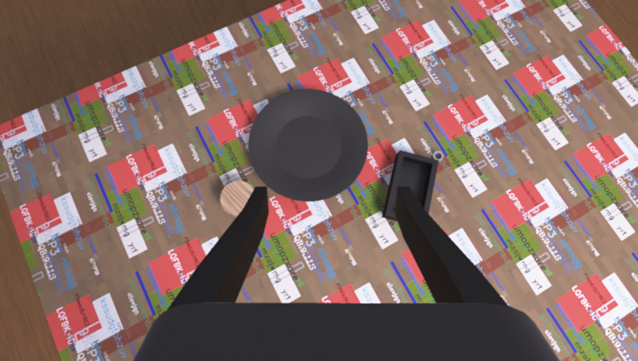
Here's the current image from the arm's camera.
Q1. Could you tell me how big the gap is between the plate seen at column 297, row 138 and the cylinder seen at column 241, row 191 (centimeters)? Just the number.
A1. 1.7

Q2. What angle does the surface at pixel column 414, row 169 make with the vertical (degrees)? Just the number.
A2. 90

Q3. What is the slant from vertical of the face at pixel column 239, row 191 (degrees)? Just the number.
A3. 90

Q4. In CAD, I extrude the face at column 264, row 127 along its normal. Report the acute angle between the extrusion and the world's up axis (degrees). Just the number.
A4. 24

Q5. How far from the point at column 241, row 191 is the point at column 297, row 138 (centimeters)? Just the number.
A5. 12.5

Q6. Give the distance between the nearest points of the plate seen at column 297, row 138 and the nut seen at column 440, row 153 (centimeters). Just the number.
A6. 10.6

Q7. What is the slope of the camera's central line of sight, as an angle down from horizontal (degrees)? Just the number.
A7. 76

